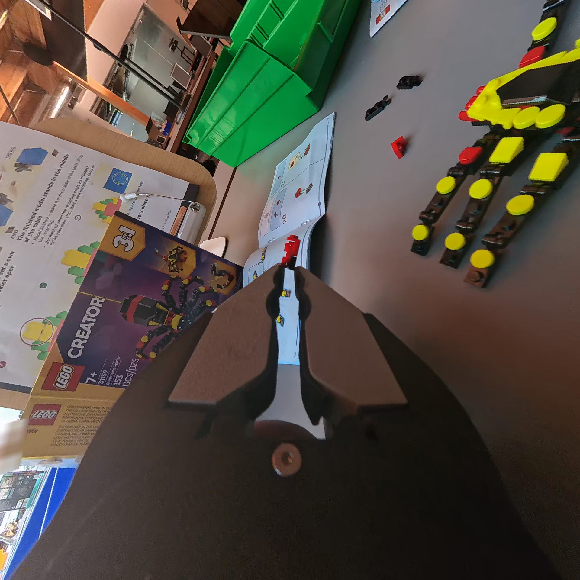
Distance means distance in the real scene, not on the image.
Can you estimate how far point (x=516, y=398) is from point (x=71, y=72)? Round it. 777 cm
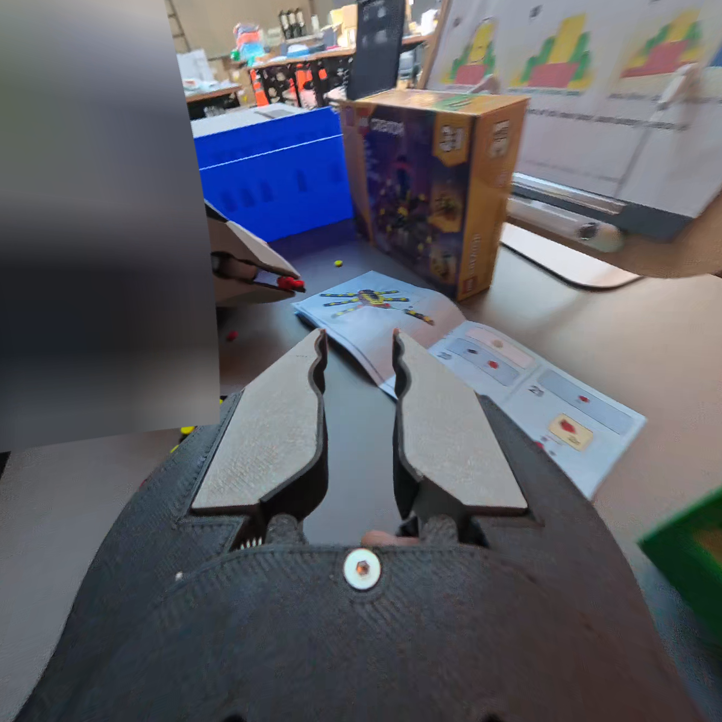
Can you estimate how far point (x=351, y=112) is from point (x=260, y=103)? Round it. 636 cm
